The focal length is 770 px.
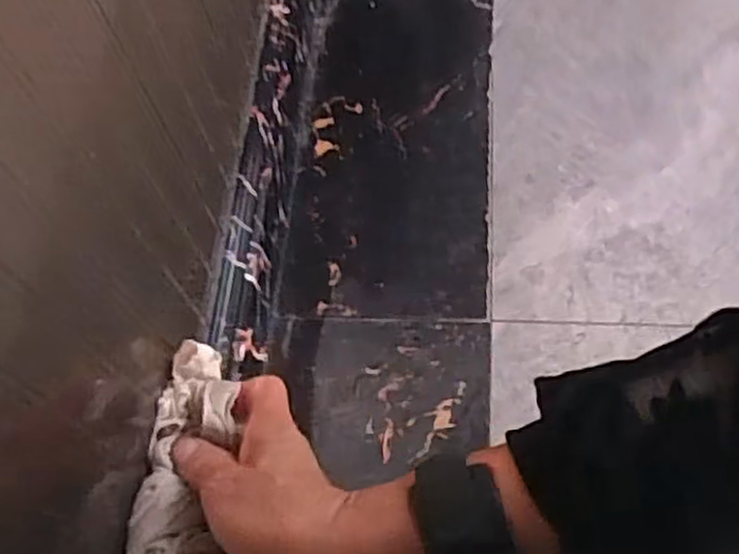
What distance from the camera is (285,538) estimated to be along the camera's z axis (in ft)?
1.06

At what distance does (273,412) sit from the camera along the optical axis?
1.275 feet

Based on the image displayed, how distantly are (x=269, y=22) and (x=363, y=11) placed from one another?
159 mm

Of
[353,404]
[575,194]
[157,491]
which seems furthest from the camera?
[575,194]

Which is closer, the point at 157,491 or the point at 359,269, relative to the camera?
the point at 157,491

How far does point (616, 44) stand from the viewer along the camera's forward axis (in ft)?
2.18

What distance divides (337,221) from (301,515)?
12.39 inches

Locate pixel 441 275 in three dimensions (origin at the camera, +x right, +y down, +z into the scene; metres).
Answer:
(0.054, -0.001, 0.575)

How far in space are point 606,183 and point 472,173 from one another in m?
0.11

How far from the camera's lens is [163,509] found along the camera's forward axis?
0.36 metres

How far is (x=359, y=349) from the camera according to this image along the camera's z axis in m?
0.56

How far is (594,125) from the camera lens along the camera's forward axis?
0.62 meters

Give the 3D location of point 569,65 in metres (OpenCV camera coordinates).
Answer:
(0.173, -0.183, 0.654)

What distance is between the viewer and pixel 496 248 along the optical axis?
58.1 cm

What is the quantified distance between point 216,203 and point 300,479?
21.5cm

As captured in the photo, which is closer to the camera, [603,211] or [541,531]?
[541,531]

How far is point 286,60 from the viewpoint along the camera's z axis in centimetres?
60.5

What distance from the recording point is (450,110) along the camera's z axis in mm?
650

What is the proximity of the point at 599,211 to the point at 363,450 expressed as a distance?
0.26m

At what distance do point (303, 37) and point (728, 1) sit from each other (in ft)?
1.24

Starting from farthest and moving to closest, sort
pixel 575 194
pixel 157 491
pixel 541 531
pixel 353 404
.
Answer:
pixel 575 194, pixel 353 404, pixel 157 491, pixel 541 531

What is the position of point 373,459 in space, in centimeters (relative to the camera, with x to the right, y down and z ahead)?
(0.3, 12.4, 52.1)

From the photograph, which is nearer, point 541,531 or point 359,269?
point 541,531
